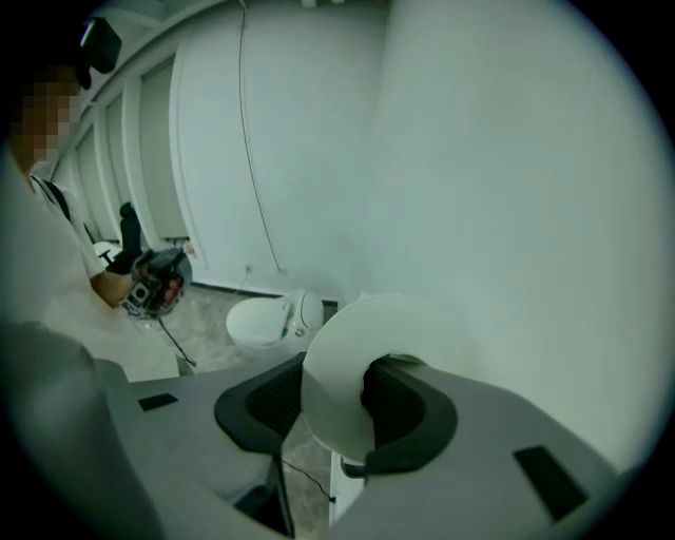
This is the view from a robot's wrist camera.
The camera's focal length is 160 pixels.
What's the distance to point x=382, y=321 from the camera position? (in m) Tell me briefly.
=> The photo places point x=382, y=321 at a depth of 0.081 metres.
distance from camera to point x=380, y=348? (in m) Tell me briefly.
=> Point x=380, y=348 appears at a camera distance of 0.079 metres.
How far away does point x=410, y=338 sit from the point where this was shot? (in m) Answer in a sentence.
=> Relative to the camera, point x=410, y=338 sits at a depth of 0.079 metres.
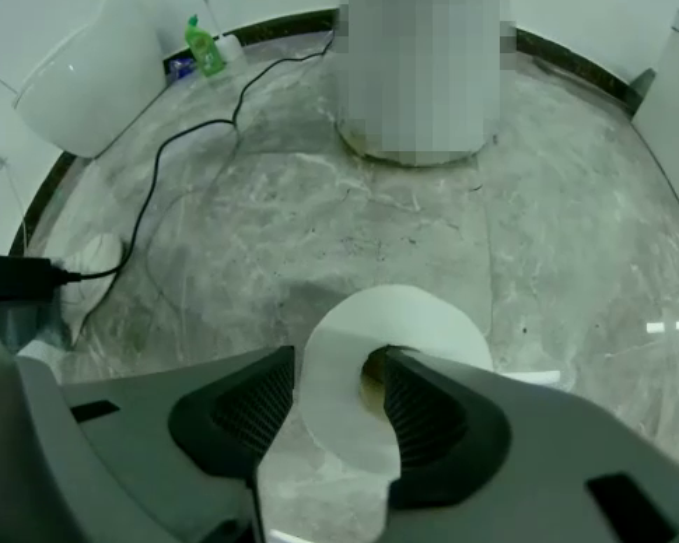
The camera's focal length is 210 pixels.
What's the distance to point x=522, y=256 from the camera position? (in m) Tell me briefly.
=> The photo places point x=522, y=256 at a depth of 0.202 metres.
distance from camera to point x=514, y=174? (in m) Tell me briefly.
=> Point x=514, y=174 appears at a camera distance of 0.232 metres.
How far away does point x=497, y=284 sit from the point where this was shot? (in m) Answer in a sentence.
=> Relative to the camera, point x=497, y=284 sits at a depth of 0.198 metres.
